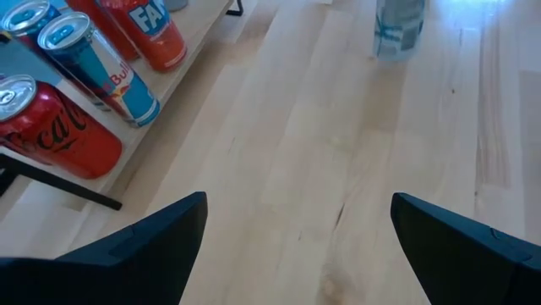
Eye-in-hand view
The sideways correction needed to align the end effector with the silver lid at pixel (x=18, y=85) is 9.7 in to the left.
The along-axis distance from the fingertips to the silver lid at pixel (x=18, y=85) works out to 6.3 in.
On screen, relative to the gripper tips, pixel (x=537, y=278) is lower.
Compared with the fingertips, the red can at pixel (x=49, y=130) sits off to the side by 8.7 in to the left.
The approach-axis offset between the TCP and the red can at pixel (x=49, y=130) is 5.9 in.
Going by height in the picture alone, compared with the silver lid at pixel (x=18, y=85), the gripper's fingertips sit lower.
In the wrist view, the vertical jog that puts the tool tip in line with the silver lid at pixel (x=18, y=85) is 1.2 in up.
